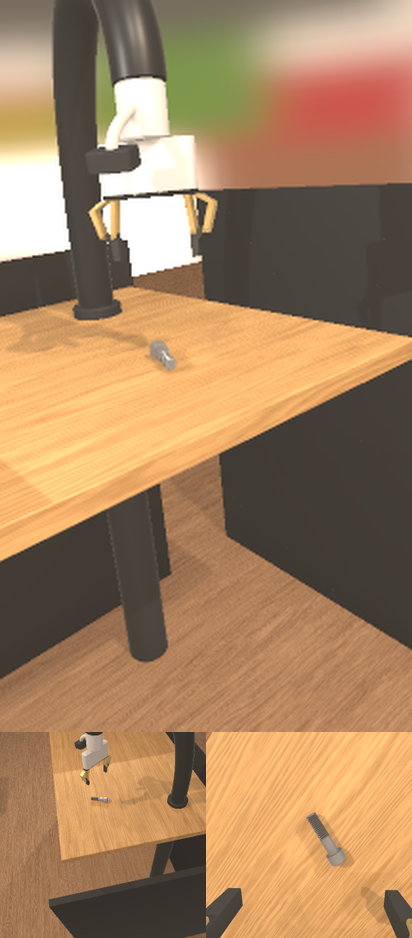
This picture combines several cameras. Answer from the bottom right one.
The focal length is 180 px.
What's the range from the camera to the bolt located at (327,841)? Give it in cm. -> ~24.0 centimeters
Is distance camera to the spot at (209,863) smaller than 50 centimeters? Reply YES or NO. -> YES
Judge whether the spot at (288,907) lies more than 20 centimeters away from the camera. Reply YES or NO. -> YES
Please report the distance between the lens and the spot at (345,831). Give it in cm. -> ~25.3 centimeters
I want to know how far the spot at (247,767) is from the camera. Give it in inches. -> ~9.8 inches
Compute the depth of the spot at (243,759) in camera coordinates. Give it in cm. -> ~24.6 centimeters
